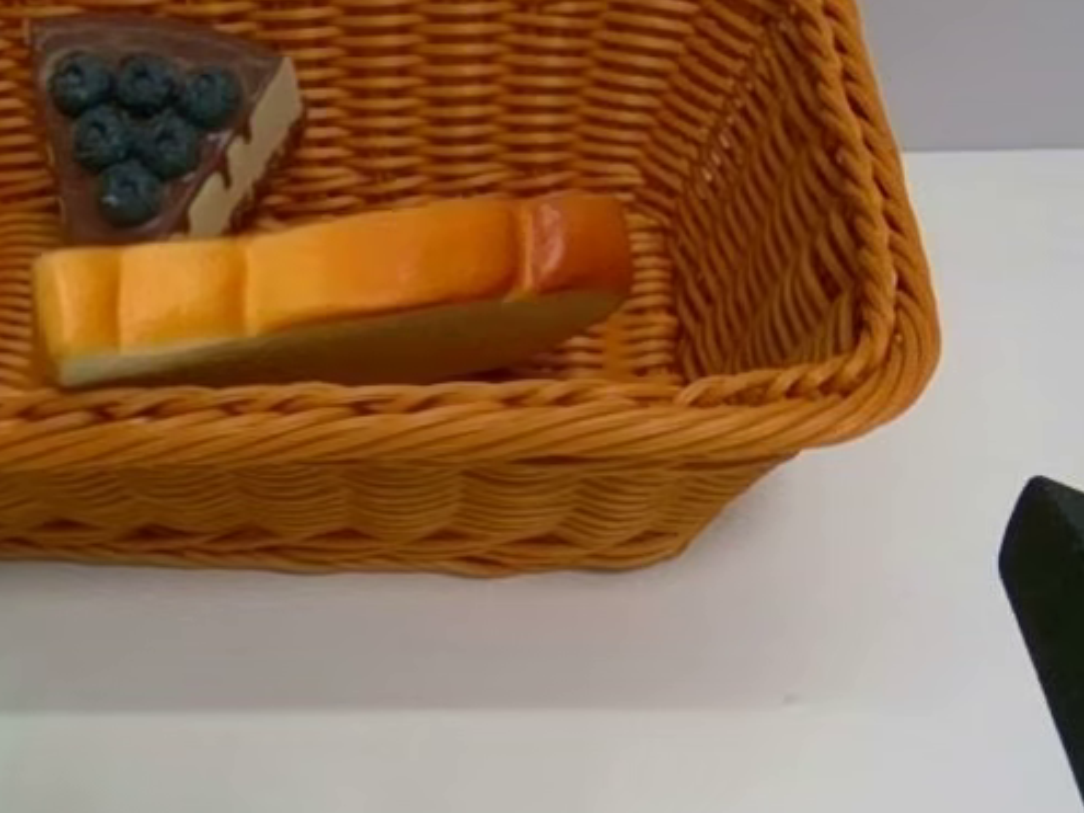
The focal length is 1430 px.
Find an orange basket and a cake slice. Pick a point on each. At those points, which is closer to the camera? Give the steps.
Orange basket: at (590, 44), depth ≈ 40.4 cm
Cake slice: at (171, 99), depth ≈ 36.4 cm
Comparison: 36.4 < 40.4
Answer: cake slice
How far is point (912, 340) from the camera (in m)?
0.280
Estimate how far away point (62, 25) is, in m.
0.371
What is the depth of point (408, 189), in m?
0.429
